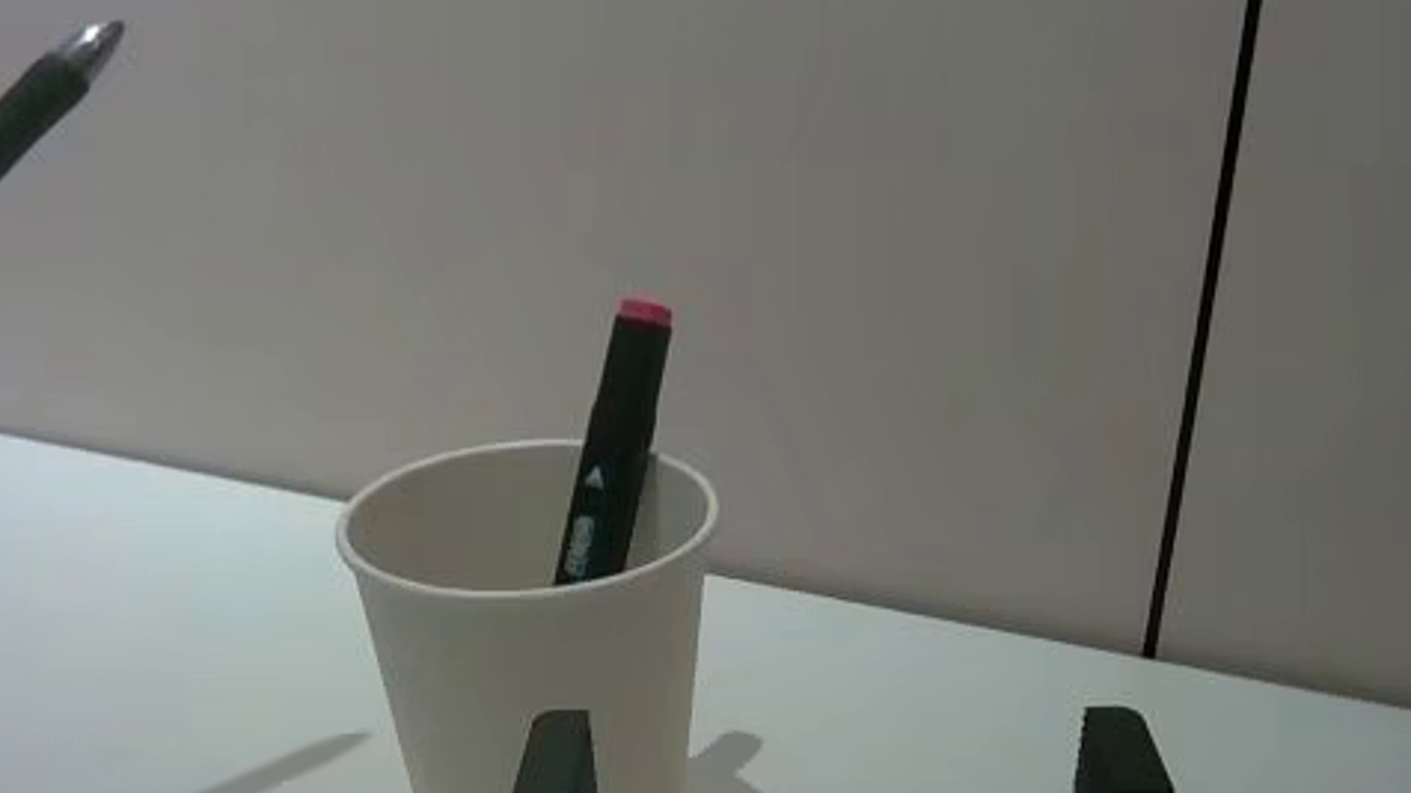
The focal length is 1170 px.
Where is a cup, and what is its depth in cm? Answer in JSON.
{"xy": [450, 542], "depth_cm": 30.5}
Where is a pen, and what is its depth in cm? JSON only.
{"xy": [616, 452], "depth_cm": 29.4}
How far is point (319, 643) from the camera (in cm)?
43.5
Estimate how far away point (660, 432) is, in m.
0.48
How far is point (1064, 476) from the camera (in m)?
0.42
